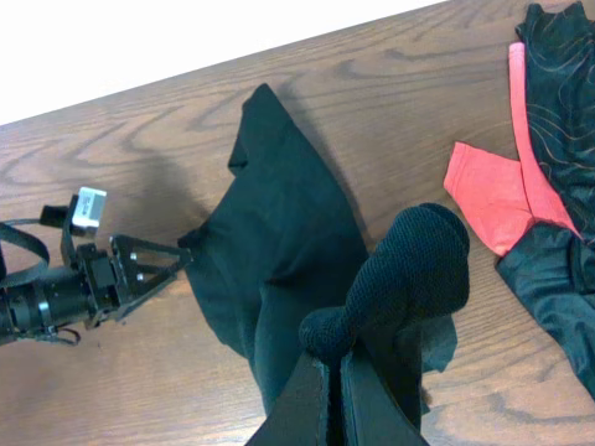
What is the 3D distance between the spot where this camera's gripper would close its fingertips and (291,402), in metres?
0.032

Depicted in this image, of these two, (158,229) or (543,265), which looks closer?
(543,265)

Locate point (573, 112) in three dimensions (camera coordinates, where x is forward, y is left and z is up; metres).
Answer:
(0.449, -0.328, 0.132)

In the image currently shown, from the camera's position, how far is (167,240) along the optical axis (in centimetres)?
54.2

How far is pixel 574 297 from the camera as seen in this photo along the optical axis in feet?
1.247

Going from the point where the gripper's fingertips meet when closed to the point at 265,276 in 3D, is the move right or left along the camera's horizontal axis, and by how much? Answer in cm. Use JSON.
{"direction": "left", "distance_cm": 4.3}

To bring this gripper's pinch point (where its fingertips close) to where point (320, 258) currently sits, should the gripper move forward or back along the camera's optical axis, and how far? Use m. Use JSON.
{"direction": "forward", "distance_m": 0.366}

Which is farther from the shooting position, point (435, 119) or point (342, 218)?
point (435, 119)

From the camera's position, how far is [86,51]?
57.7 cm

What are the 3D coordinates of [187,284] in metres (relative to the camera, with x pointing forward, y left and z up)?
(0.512, 0.135, -0.076)

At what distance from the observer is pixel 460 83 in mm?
523

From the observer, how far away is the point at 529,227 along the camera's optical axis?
419 millimetres

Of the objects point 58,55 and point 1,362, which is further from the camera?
point 58,55

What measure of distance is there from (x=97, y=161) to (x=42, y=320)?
314 mm

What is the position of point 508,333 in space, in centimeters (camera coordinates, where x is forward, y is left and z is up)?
(40.9, -22.5, -11.8)

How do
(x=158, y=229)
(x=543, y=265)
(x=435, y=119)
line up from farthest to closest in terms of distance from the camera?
(x=158, y=229) > (x=435, y=119) > (x=543, y=265)

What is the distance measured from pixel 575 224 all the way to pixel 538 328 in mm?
119

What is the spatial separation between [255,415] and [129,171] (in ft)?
1.231

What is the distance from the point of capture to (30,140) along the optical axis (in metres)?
0.657

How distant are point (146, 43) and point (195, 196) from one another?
22.8 cm

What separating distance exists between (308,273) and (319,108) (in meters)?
0.242

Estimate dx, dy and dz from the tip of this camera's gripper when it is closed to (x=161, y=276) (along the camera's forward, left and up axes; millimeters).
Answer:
(313, 140, -19)

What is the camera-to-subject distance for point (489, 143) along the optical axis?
0.486m

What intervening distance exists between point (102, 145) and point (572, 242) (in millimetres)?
631

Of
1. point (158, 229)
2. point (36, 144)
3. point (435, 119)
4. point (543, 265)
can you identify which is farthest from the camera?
point (36, 144)

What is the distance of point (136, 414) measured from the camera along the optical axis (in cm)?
47.2

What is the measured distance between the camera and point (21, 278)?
370 millimetres
